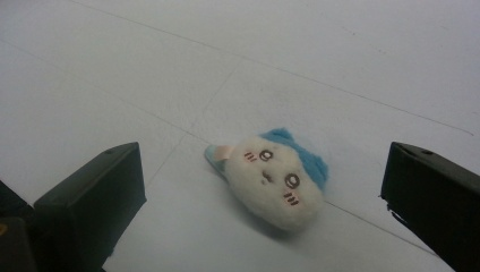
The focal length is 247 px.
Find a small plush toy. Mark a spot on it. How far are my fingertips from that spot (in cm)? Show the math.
Where the fingertips would meet: pixel (259, 150), depth ≈ 11.2 cm
Small plush toy: pixel (278, 183), depth ≈ 13.9 cm
Ahead = object depth - fingertip depth = 13.9 - 11.2 = 2.7 cm
Right of the fingertips ≈ 1.3 cm
Down from the fingertips ≈ 2.0 cm
Total distance = √(ahead² + right² + down²) = √(2.7² + 1.3² + 2.0²) = 3.6 cm
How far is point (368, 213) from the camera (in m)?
0.158
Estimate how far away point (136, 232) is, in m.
0.169
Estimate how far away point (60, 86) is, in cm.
24.8
